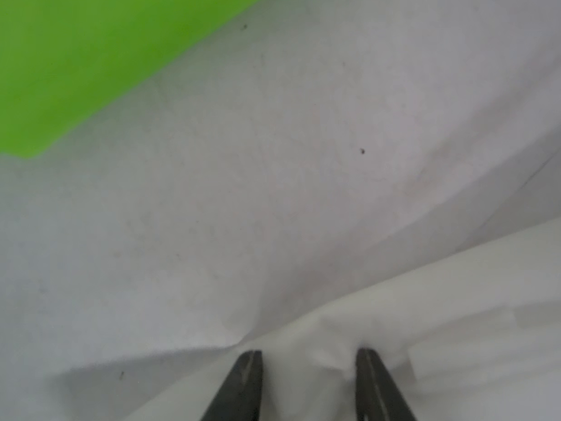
Query: depth of pixel (454,115)
Answer in centimeters. Round it.
Result: Approximately 9 cm
Query: How far would I have to move to get from pixel (200,279) to pixel (454,115) in a straight line (centimeters)? Round it.
Result: Approximately 9 cm
Query: What is the distance between the camera and pixel (155,386) (centimeters)? Round it.
Result: Approximately 11 cm
Query: Can you tell how far pixel (368,97) is from the camera (centimeters)? Round it.
Result: Approximately 9 cm
Query: 12 cm: is pixel (527,71) farther than that from the camera?
Result: Nope
Query: Can you tell how far pixel (420,171) is from the camera (centimeters)? Round it.
Result: Approximately 9 cm
Query: Depth estimate for pixel (270,266), please. Answer in centimeters. Round it.
Result: Approximately 10 cm
